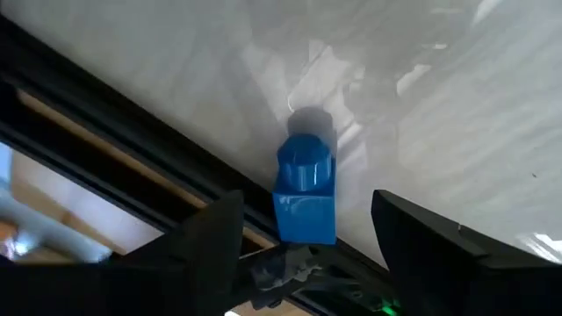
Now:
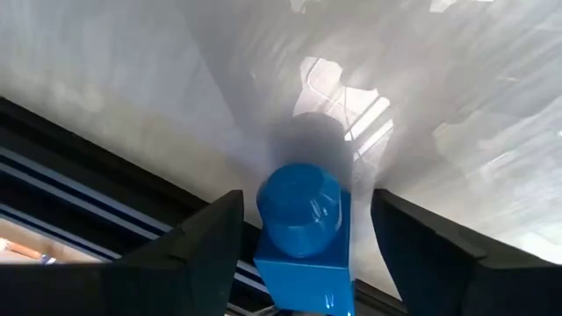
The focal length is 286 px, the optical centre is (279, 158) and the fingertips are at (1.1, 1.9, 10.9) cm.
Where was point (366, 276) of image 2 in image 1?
[344, 233]
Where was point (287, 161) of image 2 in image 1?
[294, 133]
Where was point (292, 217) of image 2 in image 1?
[300, 160]
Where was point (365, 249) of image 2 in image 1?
[344, 208]
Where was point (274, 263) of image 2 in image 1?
[286, 196]
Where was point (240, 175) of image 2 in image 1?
[253, 139]
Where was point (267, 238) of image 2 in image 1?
[282, 178]
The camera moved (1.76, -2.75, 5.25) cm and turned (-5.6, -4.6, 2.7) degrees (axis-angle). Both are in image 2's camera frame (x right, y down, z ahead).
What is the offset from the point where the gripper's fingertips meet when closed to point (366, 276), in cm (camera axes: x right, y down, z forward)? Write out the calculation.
Same point in image 1: (344, 233)
Lens distortion: small
With the camera's turn undone = (344, 233) rotated by (5.6, 4.6, -2.7) degrees = (370, 201)
Parallax in y = 201 - 276 = -75 px
Pixels from centre = 201 - 158 = 43 px
Depth = (focal length * move down - pixels from centre * move ahead) / parallax = (286 * (-2.75) - 43 * 5.25) / (-75) = (-786.5 - 225.75) / (-75) = -1012.25 / (-75) = 13.5 cm
Right of the camera = (x - centre x) * depth / focal length = (366 - 279) * 13.5 / 286 = 4.1 cm
Down from the camera = (y - centre y) * depth / focal length = (276 - 158) * 13.5 / 286 = 5.6 cm
From the fingertips = (right, down, depth) - fingertips = (4.1, 5.6, 13.5) - (1.1, 1.9, 10.9) = (3.0, 3.7, 2.6) cm
Between the fingers? no
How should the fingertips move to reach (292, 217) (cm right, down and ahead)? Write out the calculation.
Same point in image 1: (300, 160)
Lens distortion: small
With the camera's turn undone = (300, 160) rotated by (5.6, 4.6, -2.7) degrees = (323, 130)
Parallax in y = 130 - 217 = -87 px
Pixels from centre = 130 - 158 = -28 px
Depth = (focal length * move down - pixels from centre * move ahead) / parallax = (286 * (-2.75) - (-28) * 5.25) / (-87) = (-786.5 - (-147)) / (-87) = -639.5 / (-87) = 7.4 cm
Right of the camera = (x - centre x) * depth / focal length = (292 - 279) * 7.4 / 286 = 0.3 cm
Down from the camera = (y - centre y) * depth / focal length = (217 - 158) * 7.4 / 286 = 1.5 cm
From the fingertips = (right, down, depth) - fingertips = (0.3, 1.5, 7.4) - (1.1, 1.9, 10.9) = (-0.8, -0.4, -3.5) cm
Between the fingers? maybe
